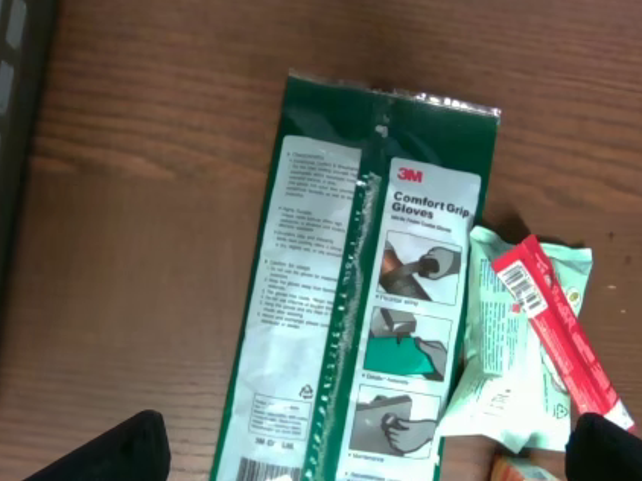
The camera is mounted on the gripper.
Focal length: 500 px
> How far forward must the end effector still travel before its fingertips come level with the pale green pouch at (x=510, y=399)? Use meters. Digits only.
0.152
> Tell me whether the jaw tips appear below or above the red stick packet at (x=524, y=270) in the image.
below
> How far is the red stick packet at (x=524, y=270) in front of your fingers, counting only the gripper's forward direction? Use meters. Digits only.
0.184
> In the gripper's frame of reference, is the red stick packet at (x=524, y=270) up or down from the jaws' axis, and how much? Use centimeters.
5.5 down
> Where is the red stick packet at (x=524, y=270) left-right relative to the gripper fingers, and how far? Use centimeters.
9.2 right
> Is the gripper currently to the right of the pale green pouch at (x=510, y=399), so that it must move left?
nope
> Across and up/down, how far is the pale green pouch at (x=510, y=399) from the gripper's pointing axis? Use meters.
0.085 right; 0.122 down
